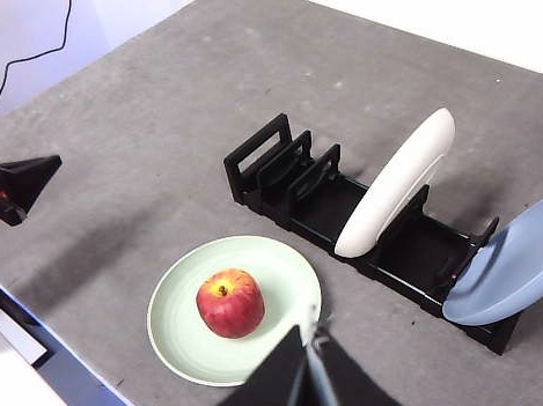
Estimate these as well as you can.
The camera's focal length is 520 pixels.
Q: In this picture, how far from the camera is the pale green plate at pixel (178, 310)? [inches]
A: The depth is 24.1 in.
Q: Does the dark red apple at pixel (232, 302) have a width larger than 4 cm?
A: yes
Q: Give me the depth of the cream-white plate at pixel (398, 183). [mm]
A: Looks like 496 mm.
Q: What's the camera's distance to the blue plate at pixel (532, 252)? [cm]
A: 55.2 cm or so.
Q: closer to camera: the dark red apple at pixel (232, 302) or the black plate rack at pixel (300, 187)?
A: Should be the dark red apple.
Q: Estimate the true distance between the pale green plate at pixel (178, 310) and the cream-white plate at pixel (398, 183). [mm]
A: roughly 298 mm
